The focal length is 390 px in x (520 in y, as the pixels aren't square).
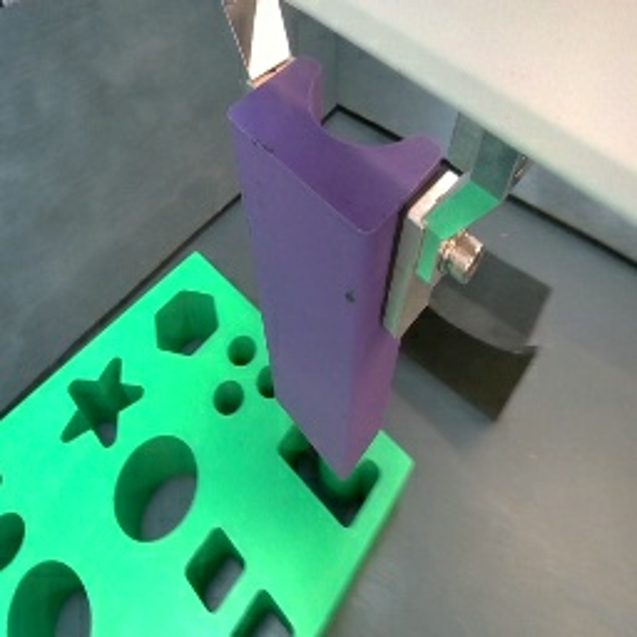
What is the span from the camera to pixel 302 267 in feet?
0.461

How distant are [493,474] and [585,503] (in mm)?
68

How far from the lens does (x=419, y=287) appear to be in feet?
0.433

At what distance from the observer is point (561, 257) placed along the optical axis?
0.420 metres

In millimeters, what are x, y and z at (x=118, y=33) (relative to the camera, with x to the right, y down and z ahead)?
(-191, -214, 383)

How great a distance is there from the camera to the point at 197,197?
42.7 cm

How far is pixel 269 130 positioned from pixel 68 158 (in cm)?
31.8

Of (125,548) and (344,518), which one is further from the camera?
(344,518)

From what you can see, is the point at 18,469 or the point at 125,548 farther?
the point at 18,469

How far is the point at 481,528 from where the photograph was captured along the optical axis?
0.934 feet

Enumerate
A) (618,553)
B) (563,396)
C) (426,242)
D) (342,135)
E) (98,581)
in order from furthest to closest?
(342,135)
(563,396)
(618,553)
(98,581)
(426,242)

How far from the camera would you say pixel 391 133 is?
0.525 meters

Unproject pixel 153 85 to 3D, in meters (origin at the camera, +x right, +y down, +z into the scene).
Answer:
(-0.164, -0.183, 0.401)

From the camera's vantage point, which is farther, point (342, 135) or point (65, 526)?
point (342, 135)

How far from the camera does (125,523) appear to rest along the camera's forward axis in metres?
0.253

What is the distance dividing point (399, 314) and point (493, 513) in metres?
0.217

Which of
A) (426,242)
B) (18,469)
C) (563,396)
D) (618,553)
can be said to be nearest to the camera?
(426,242)

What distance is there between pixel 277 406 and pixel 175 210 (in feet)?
0.737

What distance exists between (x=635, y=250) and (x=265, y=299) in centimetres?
43.0

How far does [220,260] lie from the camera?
41.6 centimetres

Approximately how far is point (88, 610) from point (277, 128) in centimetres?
26.9

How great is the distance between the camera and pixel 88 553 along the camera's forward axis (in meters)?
0.228

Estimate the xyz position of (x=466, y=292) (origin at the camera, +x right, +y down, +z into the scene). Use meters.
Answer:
(0.153, -0.021, 0.382)
